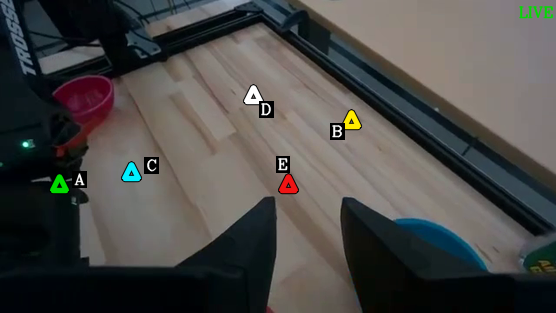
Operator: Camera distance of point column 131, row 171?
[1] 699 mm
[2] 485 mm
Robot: [2] 485 mm
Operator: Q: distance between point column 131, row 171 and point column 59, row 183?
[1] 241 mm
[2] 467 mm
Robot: [1] 241 mm
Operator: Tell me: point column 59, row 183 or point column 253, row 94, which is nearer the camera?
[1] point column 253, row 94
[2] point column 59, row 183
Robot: [2] point column 59, row 183
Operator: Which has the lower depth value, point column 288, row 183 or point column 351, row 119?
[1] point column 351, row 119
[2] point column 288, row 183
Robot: [2] point column 288, row 183
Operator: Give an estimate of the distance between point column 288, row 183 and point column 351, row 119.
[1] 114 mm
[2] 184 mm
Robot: [2] 184 mm
